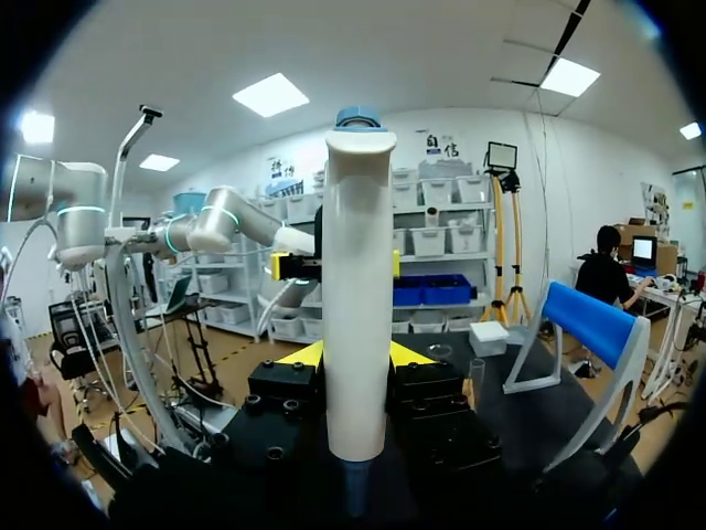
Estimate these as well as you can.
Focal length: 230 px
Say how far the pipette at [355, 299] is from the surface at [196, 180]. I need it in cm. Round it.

Somewhere around 461 centimetres.

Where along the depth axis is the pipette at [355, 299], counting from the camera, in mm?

76 millimetres.

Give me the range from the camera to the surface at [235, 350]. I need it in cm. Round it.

223 centimetres from the camera.

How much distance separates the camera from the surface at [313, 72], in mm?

Roughly 1537 millimetres.

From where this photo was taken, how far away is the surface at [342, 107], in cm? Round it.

Estimated at 223 centimetres.

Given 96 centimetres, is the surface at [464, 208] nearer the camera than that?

no

